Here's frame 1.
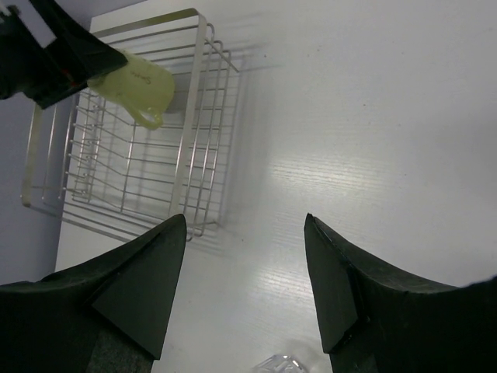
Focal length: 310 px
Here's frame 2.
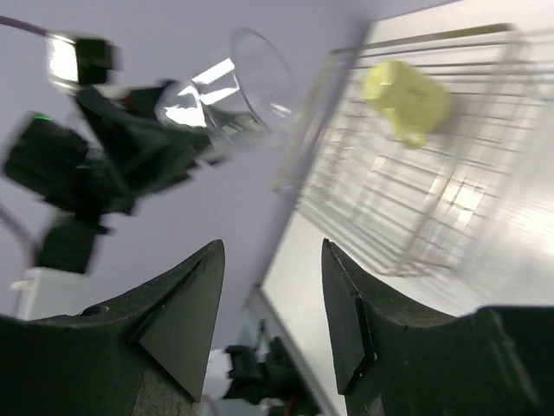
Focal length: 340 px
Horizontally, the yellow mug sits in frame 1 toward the left.
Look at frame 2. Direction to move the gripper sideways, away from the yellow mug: left.
